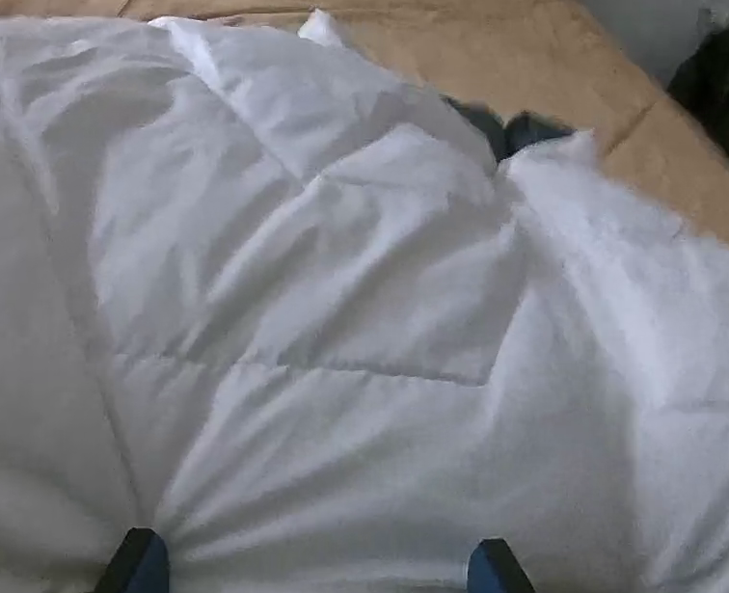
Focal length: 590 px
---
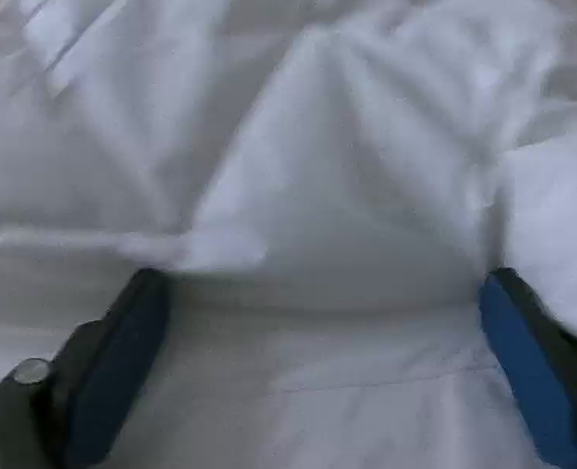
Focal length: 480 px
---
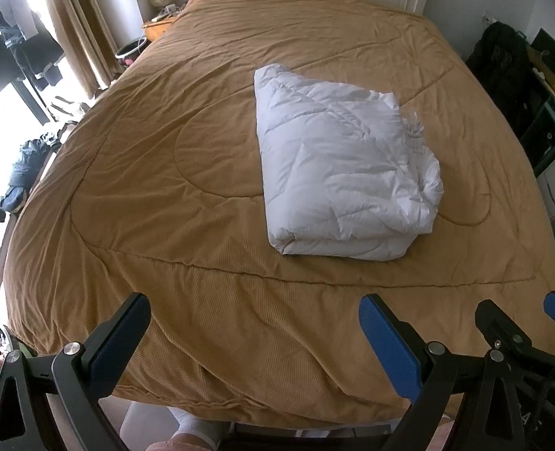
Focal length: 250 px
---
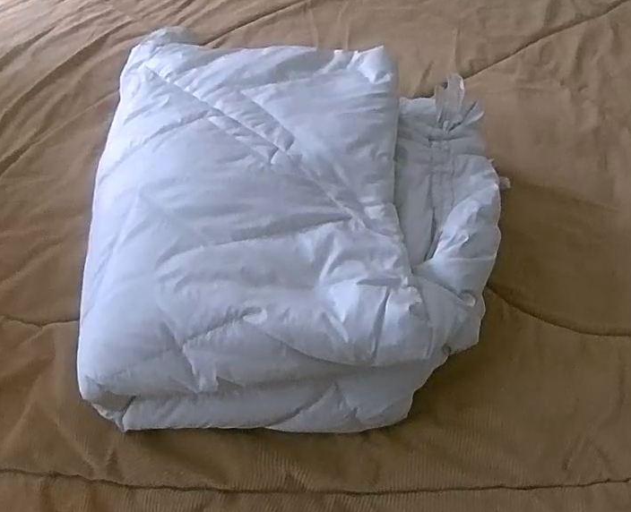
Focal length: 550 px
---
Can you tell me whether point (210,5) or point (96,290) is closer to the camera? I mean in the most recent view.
Point (96,290), by the look of it.

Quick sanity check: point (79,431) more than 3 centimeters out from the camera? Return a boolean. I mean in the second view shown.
True

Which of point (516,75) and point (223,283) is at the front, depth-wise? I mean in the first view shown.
Point (223,283), by the look of it.

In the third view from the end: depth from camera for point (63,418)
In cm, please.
It's 6.8 centimeters away.

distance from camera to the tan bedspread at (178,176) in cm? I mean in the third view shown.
Estimated at 48.8 centimeters.

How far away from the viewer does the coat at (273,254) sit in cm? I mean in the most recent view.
Around 38.0 centimeters.

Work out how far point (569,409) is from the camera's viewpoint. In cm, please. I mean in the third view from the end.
Depth: 6.6 centimeters.

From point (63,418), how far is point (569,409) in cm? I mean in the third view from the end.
8.2 centimeters or so.

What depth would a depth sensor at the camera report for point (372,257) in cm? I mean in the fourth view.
Depth: 37.9 centimeters.

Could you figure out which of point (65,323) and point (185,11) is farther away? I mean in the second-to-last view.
I think point (185,11).

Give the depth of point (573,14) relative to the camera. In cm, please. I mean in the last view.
I'd estimate 81.6 centimeters.

